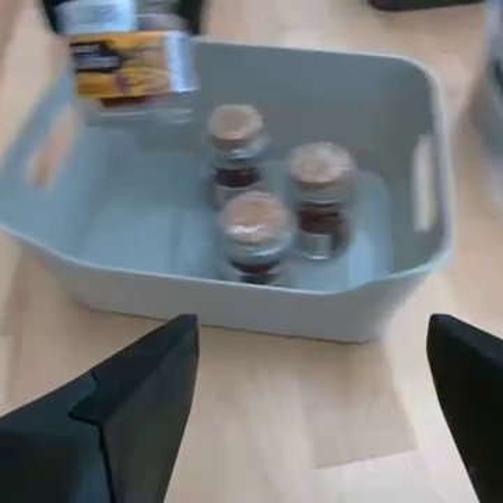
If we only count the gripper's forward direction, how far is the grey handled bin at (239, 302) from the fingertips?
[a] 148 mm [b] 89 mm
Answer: b
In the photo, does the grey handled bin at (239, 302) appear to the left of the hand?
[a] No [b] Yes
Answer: b
